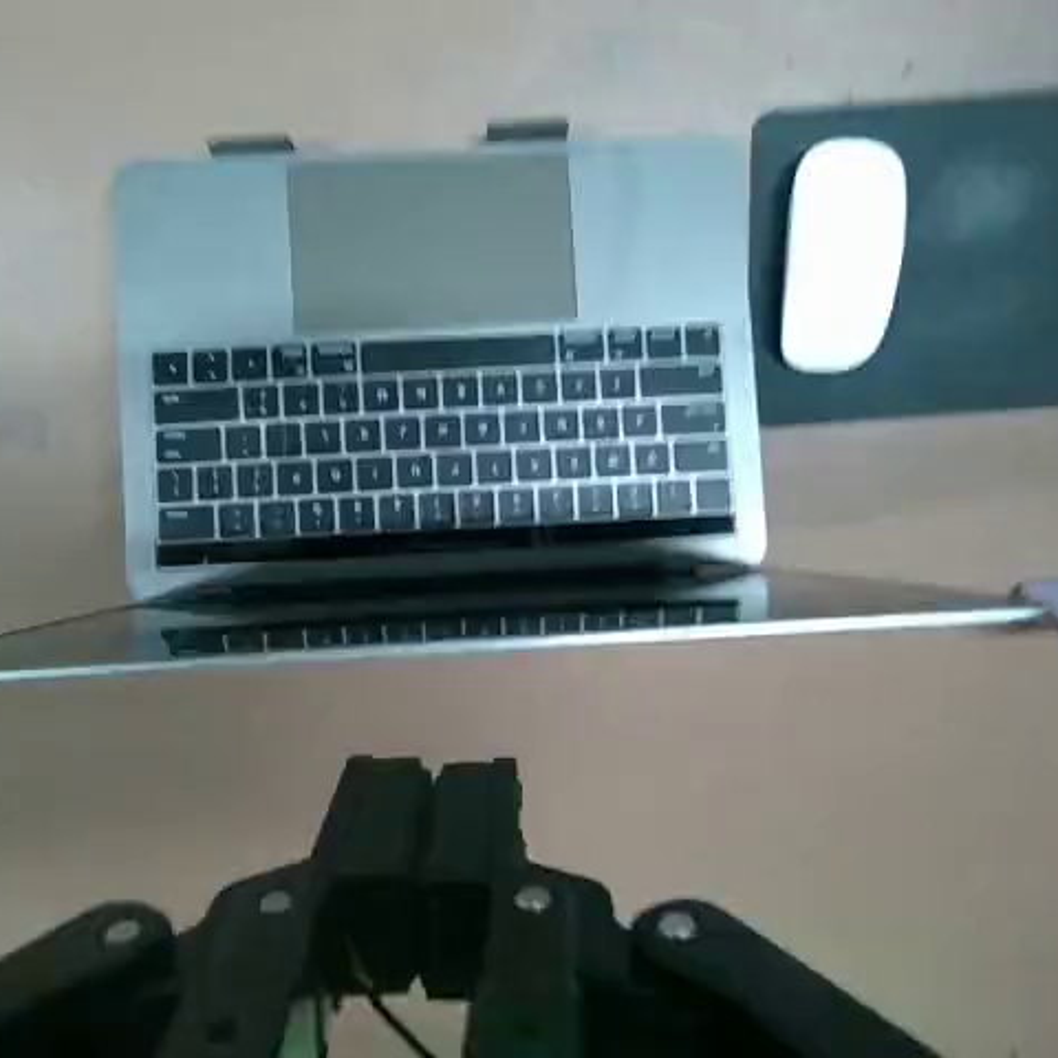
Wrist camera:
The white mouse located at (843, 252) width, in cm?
The real width of the white mouse located at (843, 252) is roughly 6.1 centimetres.
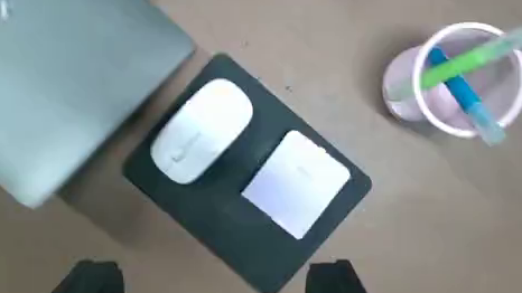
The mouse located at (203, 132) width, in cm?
The real width of the mouse located at (203, 132) is roughly 5.5 centimetres.
